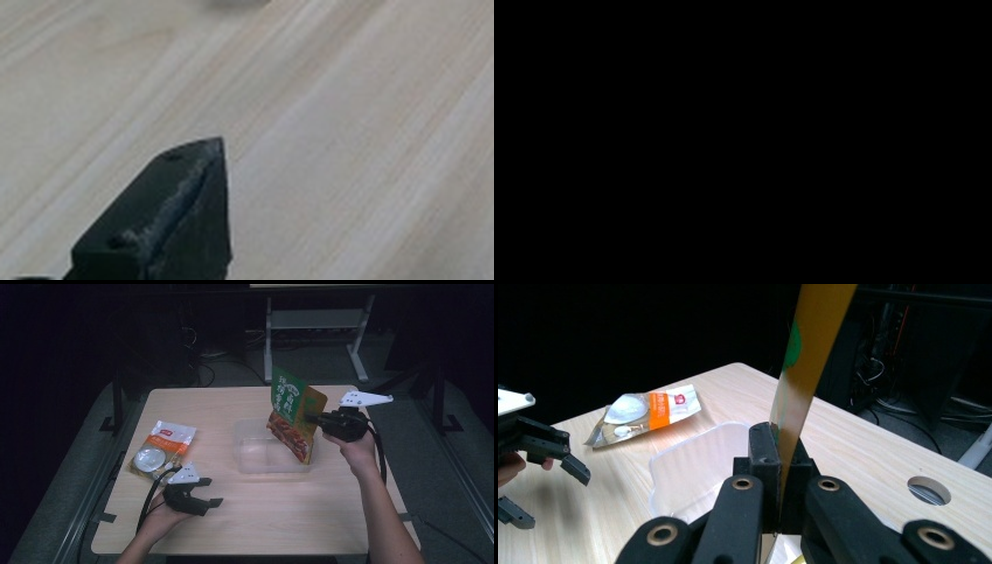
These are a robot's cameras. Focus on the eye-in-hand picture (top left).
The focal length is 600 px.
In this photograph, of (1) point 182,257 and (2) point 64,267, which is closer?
(1) point 182,257

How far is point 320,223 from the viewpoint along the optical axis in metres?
0.159

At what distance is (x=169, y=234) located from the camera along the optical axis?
2.93 inches

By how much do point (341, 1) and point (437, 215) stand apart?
84mm

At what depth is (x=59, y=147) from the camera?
6.98 inches

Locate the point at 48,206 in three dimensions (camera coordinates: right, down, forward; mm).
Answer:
(-50, 18, 168)

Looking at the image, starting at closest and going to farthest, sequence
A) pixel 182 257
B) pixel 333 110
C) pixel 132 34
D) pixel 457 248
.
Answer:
pixel 182 257 < pixel 457 248 < pixel 333 110 < pixel 132 34

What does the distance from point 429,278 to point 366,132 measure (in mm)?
47

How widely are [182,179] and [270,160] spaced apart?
0.088m

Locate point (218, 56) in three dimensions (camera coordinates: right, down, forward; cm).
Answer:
(-0.8, -2.6, 19.2)

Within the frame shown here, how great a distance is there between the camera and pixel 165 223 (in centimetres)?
7.5

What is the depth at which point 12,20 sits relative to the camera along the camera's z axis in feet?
0.670

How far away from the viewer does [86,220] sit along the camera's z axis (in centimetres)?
16.4

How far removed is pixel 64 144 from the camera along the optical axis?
178 millimetres

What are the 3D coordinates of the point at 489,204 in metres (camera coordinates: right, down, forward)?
(0.067, 0.018, 0.157)

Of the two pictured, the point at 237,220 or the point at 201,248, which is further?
the point at 237,220

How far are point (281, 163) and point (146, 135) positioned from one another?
39 millimetres

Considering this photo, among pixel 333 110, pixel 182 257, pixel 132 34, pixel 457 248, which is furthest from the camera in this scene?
pixel 132 34

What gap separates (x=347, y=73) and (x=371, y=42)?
0.016 m

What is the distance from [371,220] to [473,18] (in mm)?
86

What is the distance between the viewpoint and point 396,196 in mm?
161

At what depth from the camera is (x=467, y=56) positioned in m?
0.186

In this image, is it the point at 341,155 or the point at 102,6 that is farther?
the point at 102,6
